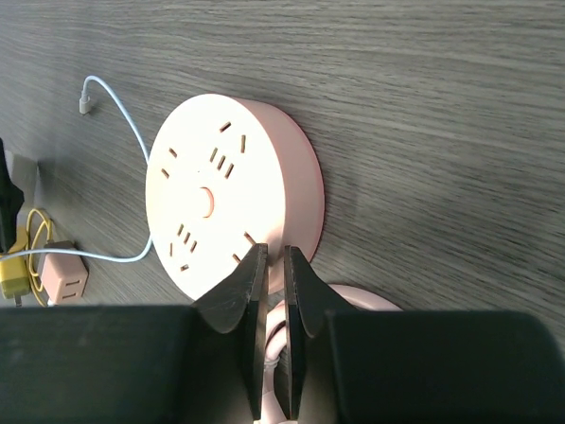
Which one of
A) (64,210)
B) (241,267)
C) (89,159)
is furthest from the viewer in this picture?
(64,210)

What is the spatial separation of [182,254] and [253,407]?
0.104 metres

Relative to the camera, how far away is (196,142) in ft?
0.563

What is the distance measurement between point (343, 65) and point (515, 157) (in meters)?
0.076

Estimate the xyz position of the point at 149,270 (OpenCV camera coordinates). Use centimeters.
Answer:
(-9.7, 4.2, 27.0)

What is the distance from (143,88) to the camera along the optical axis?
257mm

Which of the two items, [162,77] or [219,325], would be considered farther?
[162,77]

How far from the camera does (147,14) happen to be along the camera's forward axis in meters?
0.247

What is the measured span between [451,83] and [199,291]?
0.457 ft

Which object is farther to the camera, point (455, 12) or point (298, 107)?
point (298, 107)

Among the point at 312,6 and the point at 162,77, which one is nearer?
the point at 312,6

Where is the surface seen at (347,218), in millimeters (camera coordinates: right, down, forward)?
(28, 3, 159)

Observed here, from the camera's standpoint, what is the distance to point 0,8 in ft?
1.484

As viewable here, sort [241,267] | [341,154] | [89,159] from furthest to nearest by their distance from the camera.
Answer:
1. [89,159]
2. [341,154]
3. [241,267]

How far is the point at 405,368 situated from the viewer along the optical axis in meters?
0.031

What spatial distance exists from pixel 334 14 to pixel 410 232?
0.097 m

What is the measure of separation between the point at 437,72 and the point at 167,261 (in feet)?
0.497

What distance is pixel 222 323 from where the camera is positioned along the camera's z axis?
0.070 m

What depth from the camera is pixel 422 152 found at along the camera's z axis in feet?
0.448

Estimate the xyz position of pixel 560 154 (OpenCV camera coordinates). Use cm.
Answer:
(8.4, -1.7, 11.0)

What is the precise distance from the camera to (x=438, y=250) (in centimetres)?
13.6

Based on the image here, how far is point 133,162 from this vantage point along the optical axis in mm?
272

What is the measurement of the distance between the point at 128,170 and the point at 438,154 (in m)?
0.226
